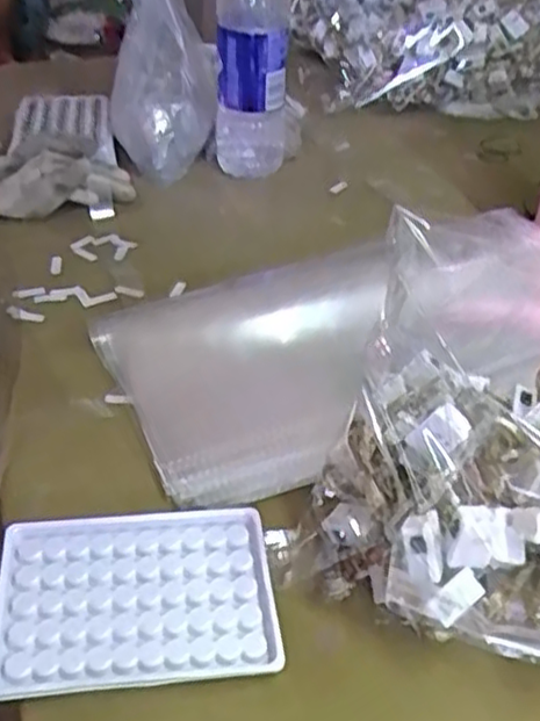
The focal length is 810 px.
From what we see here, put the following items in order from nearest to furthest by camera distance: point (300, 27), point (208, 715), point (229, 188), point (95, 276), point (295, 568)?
point (208, 715)
point (295, 568)
point (95, 276)
point (229, 188)
point (300, 27)

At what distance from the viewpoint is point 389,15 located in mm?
968

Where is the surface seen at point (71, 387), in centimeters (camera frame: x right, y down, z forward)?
(-12.3, 1.7, 49.5)

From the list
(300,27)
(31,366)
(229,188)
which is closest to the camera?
(31,366)

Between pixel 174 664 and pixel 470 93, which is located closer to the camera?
pixel 174 664

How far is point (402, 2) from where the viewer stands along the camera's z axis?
976mm

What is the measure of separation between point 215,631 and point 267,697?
39 millimetres

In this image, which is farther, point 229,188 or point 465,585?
point 229,188

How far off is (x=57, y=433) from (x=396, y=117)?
55.3cm

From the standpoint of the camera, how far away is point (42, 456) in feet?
1.509

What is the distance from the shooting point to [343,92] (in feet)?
2.826

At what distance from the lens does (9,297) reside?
572 millimetres

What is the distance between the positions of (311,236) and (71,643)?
1.406 feet

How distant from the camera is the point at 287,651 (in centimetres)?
36.7

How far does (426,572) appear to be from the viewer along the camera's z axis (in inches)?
13.91

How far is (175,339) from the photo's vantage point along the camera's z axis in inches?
21.14

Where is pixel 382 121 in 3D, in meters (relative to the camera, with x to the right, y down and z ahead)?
(0.118, -0.251, 0.849)

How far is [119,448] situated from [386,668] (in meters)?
0.196

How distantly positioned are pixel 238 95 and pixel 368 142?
0.166 meters

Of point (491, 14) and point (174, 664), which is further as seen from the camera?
point (491, 14)

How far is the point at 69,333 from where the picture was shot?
560 millimetres

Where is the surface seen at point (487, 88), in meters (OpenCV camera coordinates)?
(0.235, -0.294, 0.880)

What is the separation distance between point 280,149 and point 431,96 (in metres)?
0.228
